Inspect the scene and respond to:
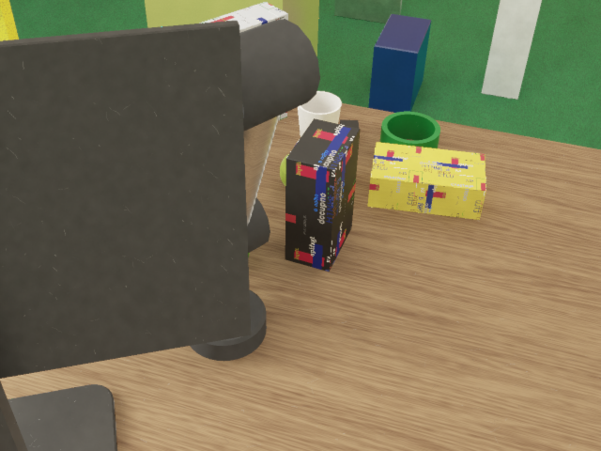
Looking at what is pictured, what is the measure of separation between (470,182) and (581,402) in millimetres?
347

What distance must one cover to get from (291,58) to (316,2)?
206.0 cm

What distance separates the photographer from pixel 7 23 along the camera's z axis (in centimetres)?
235.6

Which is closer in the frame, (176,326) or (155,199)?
(155,199)

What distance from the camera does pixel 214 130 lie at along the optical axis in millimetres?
542

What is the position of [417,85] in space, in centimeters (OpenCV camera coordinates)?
(46.1, -55.0, 289.4)

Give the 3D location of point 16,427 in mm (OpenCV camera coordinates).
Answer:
(-267, 189, 690)

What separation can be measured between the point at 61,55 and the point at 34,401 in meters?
0.46

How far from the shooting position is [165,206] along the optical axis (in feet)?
1.89

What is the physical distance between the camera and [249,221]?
0.77 meters

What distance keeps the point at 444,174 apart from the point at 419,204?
5.6 cm

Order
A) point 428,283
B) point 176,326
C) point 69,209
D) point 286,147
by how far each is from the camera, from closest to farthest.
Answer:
point 69,209
point 176,326
point 428,283
point 286,147

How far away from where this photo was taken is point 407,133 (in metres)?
1.22

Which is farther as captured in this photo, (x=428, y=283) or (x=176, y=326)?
(x=428, y=283)

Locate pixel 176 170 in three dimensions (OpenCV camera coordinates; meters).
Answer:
(-0.094, -0.042, 0.557)

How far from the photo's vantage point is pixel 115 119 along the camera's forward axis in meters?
0.52

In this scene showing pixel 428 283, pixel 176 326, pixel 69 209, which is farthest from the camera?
pixel 428 283

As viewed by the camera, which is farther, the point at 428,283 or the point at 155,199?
the point at 428,283

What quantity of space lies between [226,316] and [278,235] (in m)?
0.37

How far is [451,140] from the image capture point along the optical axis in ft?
4.01

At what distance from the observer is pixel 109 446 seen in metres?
0.76

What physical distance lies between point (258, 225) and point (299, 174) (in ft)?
0.46

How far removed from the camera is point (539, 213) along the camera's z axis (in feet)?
3.54
